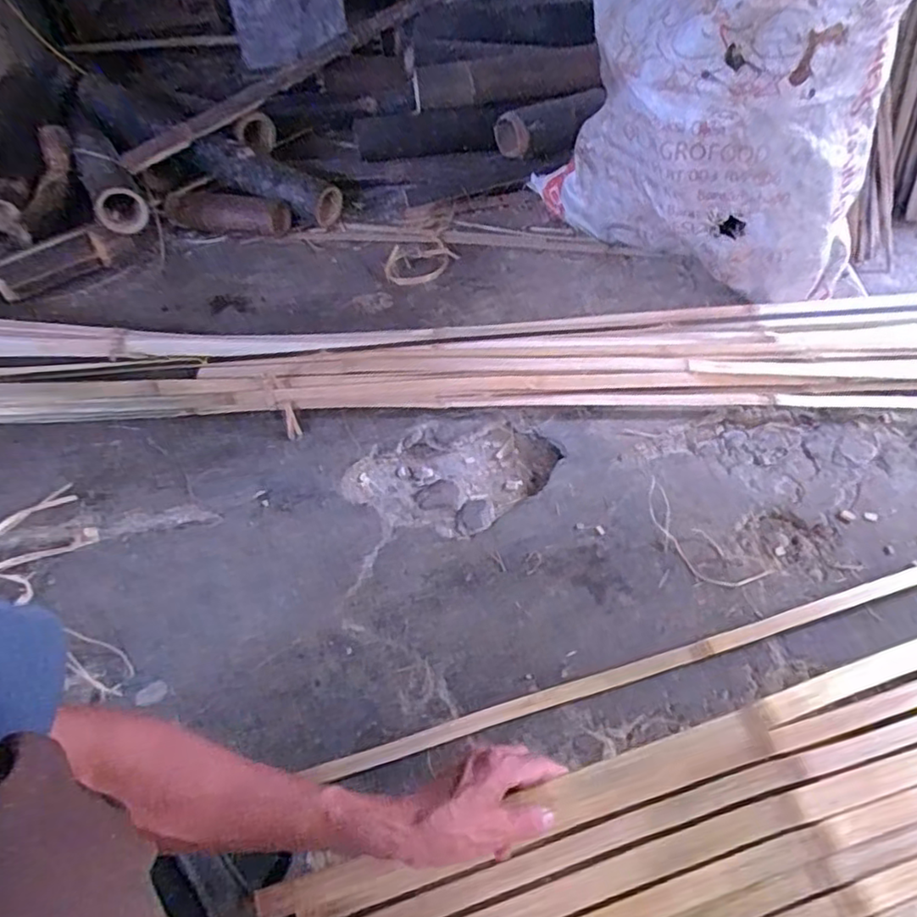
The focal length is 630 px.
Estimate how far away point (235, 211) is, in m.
1.09
